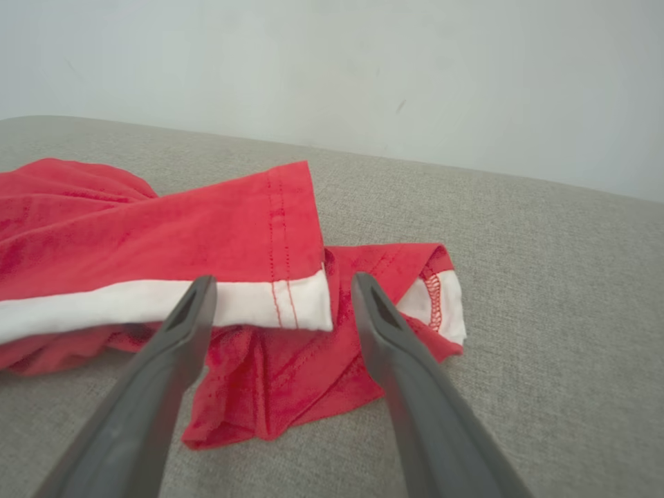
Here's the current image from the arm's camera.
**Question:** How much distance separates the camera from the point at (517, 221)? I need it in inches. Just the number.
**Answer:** 8.9

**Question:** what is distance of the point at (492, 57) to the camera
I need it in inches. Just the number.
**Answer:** 15.5

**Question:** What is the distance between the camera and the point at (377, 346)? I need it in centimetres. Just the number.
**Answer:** 8.4

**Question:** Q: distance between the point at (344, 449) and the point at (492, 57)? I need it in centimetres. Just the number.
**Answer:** 42.8

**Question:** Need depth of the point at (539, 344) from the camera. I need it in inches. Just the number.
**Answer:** 5.9

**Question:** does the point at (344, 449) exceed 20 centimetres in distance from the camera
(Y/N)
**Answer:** N.

